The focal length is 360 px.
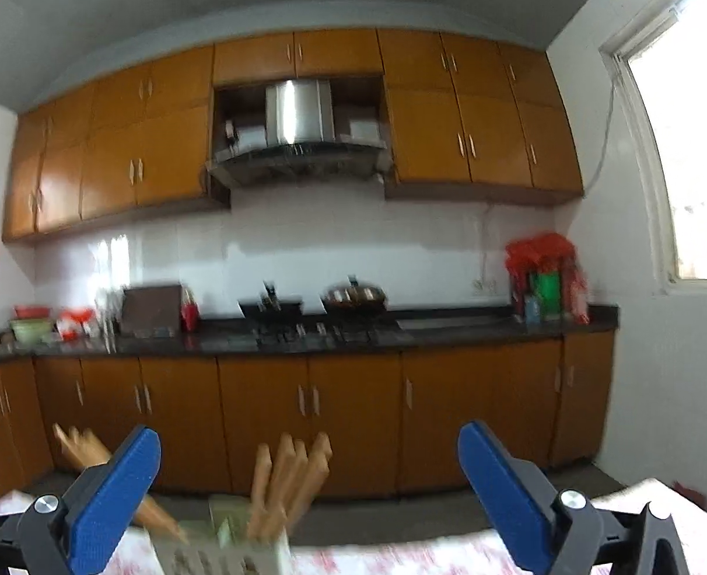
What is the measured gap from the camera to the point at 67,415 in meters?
1.328

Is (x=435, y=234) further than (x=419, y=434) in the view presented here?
Yes

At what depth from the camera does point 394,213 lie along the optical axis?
200.6cm

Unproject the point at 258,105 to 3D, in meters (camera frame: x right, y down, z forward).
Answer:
(-0.522, -1.080, 1.871)

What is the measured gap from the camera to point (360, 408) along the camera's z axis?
1.405 meters

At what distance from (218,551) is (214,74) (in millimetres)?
2041

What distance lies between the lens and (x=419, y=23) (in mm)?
1767

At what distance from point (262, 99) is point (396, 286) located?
130.9 centimetres

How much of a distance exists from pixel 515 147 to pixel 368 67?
33.94 inches

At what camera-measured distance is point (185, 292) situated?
1.907 metres

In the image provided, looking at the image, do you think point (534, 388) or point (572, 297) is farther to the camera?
point (572, 297)

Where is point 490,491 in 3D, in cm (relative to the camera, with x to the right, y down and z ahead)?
(4.0, 5.5, 8.4)

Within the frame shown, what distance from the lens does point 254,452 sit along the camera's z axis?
4.518ft

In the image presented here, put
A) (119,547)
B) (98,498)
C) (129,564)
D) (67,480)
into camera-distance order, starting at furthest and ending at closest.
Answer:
(67,480), (119,547), (129,564), (98,498)

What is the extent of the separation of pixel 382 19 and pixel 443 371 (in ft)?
6.599

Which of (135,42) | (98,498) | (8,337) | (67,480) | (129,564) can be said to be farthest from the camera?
(135,42)

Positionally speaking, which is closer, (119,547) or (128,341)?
(119,547)

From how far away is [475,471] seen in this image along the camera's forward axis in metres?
0.096

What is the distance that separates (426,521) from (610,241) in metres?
1.610

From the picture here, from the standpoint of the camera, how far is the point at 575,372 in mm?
1447

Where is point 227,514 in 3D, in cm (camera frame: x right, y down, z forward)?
(-12.0, 22.2, 28.7)

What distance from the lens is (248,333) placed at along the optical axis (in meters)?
1.685

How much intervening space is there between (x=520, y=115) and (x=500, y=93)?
0.512ft
